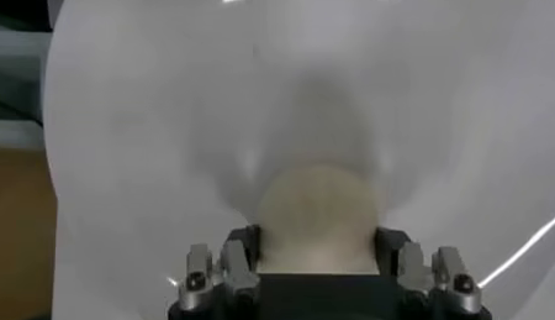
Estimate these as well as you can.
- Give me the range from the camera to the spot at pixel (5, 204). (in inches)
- 41.1 inches
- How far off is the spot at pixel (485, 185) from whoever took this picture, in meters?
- 0.246 meters
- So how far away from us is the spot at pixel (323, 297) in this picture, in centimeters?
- 15.4 centimeters
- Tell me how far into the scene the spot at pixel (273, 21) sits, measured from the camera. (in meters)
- 0.249 meters
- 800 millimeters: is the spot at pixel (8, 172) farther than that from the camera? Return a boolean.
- true
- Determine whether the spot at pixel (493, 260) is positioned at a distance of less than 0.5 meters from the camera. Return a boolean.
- true
